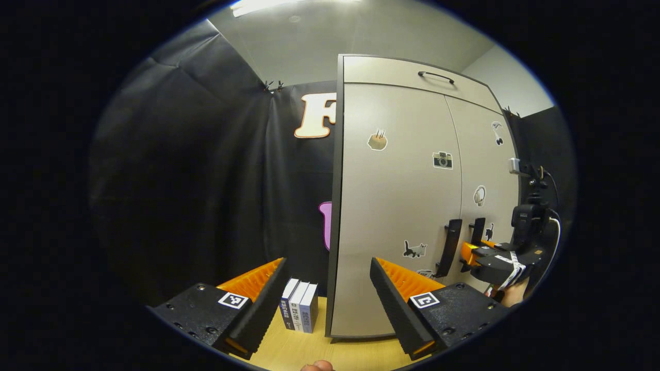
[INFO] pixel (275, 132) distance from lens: 0.803 meters
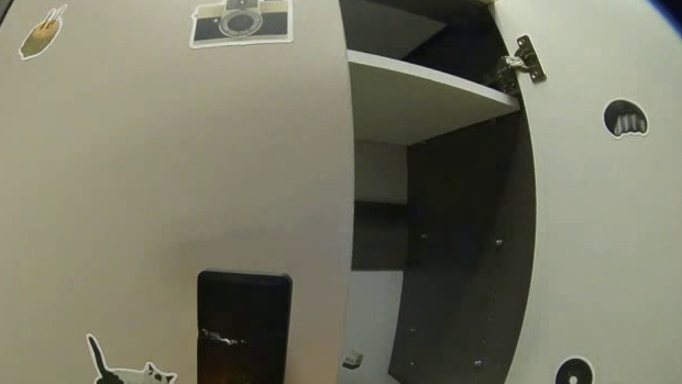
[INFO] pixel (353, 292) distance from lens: 0.548 meters
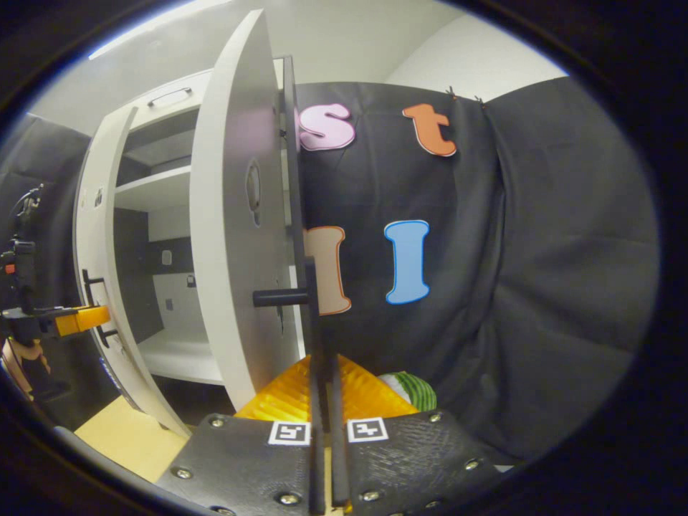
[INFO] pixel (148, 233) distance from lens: 0.521 meters
